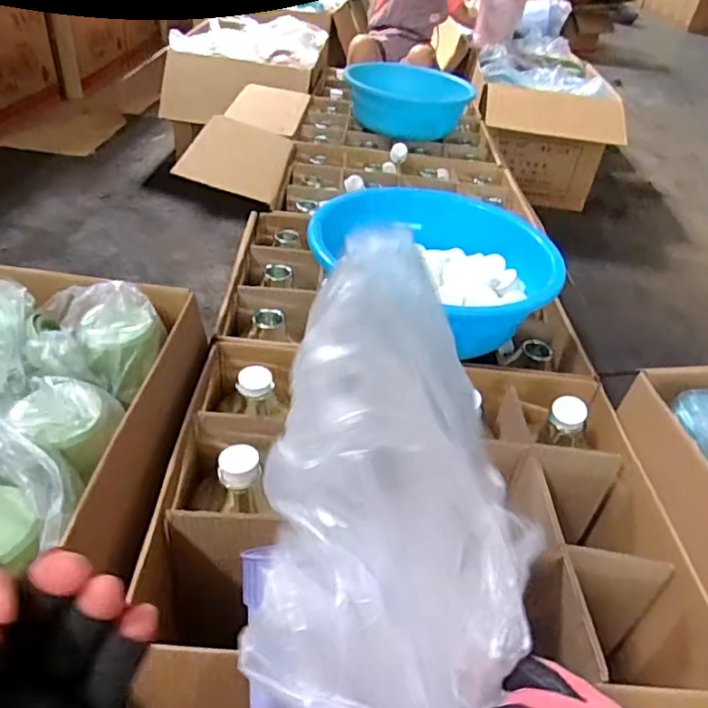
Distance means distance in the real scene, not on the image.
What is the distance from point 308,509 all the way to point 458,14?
2808 millimetres

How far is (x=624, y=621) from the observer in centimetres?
68.9

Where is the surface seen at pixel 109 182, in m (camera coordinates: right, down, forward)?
(-0.850, -0.596, 1.991)

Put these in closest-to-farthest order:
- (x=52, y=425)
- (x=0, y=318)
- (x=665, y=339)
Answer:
(x=52, y=425)
(x=0, y=318)
(x=665, y=339)

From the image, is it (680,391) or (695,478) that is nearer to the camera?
(695,478)

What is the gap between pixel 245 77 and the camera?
1.924 metres

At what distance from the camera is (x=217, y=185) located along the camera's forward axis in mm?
1203

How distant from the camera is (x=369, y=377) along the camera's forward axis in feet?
0.877

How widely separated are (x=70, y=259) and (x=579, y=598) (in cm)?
153.2

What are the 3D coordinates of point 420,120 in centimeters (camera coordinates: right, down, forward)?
(18.7, -65.7, 161.5)

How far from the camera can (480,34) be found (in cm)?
238.4

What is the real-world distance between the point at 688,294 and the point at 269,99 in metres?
1.550

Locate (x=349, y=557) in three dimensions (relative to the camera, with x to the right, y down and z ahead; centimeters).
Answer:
(-0.2, 9.5, 26.8)

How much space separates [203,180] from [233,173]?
0.226ft

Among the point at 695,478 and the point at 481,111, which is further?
the point at 481,111

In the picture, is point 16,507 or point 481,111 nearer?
point 16,507

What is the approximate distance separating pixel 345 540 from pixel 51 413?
448mm

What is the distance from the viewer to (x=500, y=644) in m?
0.246

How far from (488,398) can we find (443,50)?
7.496 ft

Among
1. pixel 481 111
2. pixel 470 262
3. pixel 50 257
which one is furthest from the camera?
pixel 481 111

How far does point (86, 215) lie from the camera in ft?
5.947

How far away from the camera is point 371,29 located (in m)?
2.341

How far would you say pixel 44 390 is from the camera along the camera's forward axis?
604 millimetres
